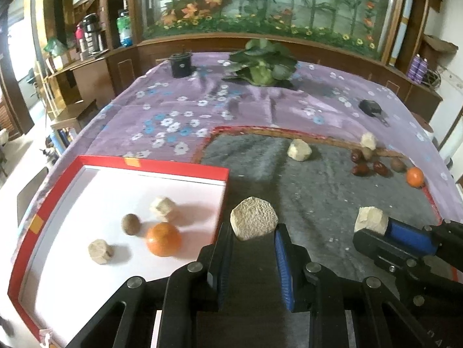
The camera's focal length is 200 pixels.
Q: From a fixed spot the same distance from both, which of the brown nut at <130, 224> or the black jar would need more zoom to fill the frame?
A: the brown nut
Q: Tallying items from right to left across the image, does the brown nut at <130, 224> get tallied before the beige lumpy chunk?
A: no
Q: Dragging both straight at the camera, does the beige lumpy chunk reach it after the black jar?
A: no
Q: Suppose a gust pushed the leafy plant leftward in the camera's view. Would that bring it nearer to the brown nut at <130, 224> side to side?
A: yes
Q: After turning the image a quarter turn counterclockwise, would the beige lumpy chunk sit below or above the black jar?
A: above
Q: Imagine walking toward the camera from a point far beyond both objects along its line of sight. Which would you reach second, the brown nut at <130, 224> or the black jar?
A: the brown nut
